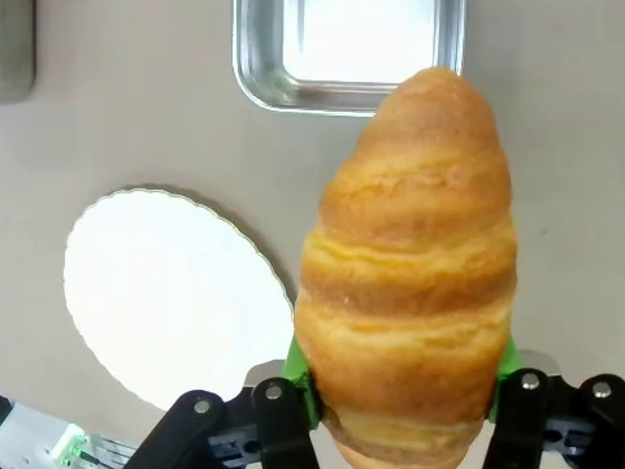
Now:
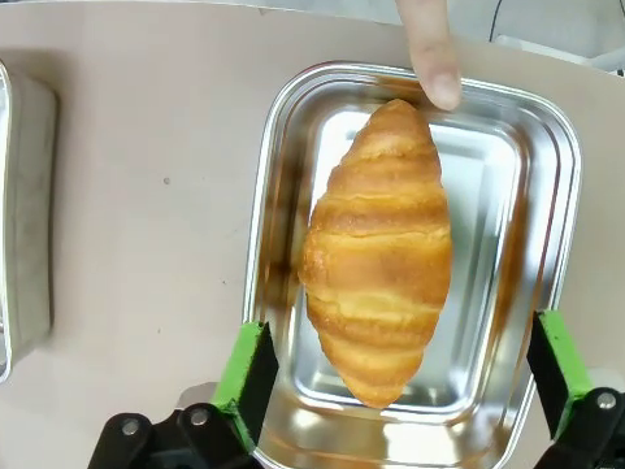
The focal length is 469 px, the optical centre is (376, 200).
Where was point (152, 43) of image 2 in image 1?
out of view
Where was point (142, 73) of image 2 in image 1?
out of view
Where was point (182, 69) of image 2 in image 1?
out of view
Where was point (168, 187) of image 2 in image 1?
out of view
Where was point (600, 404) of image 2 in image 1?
on the gripper
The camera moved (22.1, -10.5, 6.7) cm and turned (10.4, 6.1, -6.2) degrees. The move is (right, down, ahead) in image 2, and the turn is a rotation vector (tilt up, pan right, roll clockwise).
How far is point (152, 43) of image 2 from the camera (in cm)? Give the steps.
Match in image 1: out of view, so can't triangulate
Estimated depth ≈ 22.3 cm
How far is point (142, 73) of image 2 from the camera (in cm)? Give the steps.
Match in image 1: out of view, so can't triangulate
Estimated depth ≈ 22.5 cm
